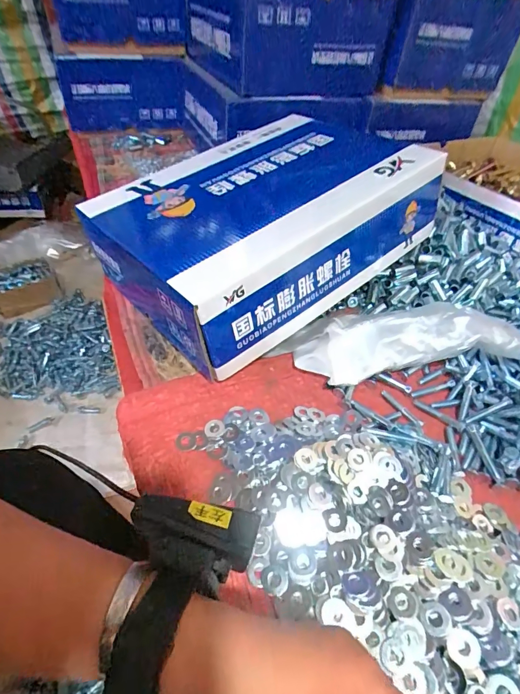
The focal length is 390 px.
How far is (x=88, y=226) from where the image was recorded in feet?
1.68

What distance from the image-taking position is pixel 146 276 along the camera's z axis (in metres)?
0.55

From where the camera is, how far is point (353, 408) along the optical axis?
0.44 meters

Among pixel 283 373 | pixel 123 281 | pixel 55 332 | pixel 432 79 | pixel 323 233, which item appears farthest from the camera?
pixel 55 332

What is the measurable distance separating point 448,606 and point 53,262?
1.40 metres

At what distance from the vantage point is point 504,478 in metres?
0.39

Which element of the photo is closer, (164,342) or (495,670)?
(495,670)

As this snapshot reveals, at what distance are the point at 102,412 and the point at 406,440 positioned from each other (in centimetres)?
75.3

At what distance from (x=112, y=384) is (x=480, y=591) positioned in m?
0.89

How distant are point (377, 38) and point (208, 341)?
2.633 feet

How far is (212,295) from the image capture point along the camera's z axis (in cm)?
36.8

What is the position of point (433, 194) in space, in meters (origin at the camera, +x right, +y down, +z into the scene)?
(0.238, -0.208, 0.539)

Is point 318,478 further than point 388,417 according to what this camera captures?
No

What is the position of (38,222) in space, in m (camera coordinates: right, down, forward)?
(-0.726, -0.409, 1.293)

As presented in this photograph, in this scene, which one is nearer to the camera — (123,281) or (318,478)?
(318,478)

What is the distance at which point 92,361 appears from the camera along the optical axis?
1007mm

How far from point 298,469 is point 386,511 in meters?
0.08

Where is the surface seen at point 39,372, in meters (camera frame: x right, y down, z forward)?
(-0.558, 0.065, 0.997)

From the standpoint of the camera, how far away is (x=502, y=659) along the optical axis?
27.9cm

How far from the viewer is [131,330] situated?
521 millimetres

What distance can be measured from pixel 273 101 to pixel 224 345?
0.61m

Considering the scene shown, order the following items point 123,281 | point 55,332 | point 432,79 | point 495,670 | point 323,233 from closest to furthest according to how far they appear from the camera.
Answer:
point 495,670, point 323,233, point 123,281, point 432,79, point 55,332

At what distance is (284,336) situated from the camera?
470mm
